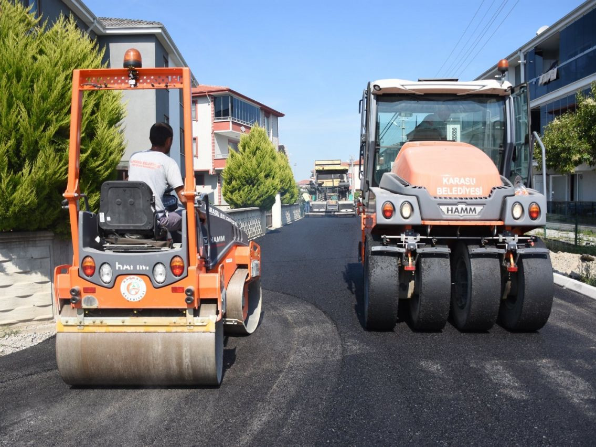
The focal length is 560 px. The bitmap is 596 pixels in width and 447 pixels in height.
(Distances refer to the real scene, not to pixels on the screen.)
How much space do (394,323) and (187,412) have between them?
9.50 ft

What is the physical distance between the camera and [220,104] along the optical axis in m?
43.3

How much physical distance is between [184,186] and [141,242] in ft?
2.00

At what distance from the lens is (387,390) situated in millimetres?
4687

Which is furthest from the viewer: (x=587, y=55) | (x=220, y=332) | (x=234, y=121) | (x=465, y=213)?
(x=234, y=121)

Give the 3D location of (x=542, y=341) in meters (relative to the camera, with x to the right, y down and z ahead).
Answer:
(2.64, 1.27, 6.10)

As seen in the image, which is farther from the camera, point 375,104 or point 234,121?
point 234,121

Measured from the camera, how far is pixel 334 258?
44.3 ft

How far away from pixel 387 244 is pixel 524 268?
148 centimetres

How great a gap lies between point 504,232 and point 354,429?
124 inches

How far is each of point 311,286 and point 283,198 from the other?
27612mm

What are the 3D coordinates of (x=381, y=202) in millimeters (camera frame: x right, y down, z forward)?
(902, -229, 6084)

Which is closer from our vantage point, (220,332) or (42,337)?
(220,332)

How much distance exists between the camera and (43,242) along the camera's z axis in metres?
7.20

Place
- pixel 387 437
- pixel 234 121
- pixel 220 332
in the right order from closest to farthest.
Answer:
1. pixel 387 437
2. pixel 220 332
3. pixel 234 121

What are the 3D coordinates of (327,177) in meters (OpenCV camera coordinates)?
(2.38, -3.69, 45.29)

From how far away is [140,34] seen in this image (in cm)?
2154

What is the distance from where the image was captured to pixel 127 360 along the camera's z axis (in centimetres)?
447

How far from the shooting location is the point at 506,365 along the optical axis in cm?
530

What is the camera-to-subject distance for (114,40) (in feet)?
70.9

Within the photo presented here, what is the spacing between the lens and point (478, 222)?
6028 millimetres

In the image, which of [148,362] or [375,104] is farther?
[375,104]

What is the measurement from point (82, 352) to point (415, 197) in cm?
363
